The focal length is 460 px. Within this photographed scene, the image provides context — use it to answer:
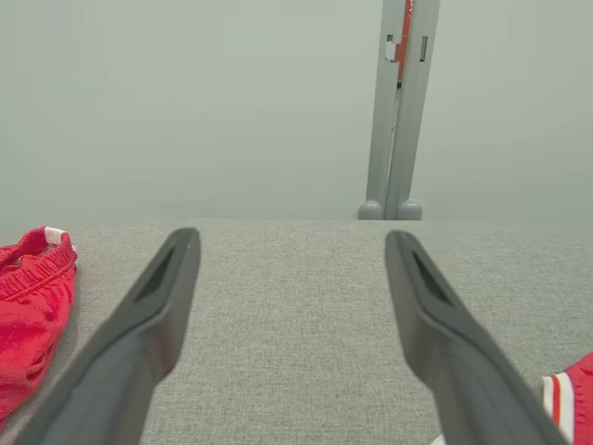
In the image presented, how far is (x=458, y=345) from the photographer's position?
0.076 metres

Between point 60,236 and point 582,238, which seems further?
point 582,238

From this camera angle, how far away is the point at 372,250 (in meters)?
0.391

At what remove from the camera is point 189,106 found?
2.257ft

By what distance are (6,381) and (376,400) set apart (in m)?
0.194

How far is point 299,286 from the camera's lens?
1.102 ft

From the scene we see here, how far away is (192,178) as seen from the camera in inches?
29.33

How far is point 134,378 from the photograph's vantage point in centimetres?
7.1

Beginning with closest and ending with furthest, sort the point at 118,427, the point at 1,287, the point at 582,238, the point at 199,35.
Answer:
1. the point at 118,427
2. the point at 1,287
3. the point at 582,238
4. the point at 199,35

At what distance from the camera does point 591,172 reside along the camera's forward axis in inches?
29.88

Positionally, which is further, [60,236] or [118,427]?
[60,236]

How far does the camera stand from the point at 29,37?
24.89 inches

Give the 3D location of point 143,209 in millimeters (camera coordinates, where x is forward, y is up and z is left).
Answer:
(769, 24, 264)

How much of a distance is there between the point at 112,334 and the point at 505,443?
61 millimetres

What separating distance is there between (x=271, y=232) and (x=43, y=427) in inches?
14.42

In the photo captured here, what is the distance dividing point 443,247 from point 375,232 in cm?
6.3

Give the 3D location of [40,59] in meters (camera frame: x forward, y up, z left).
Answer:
(0.647, 0.242, 0.379)

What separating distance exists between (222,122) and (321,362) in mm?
510

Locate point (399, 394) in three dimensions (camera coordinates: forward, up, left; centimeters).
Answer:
(25.0, -9.4, -5.7)

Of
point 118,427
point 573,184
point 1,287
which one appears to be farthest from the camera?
point 573,184

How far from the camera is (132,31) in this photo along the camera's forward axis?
63.5cm

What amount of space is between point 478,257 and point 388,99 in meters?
0.383

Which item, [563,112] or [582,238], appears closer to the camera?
[582,238]
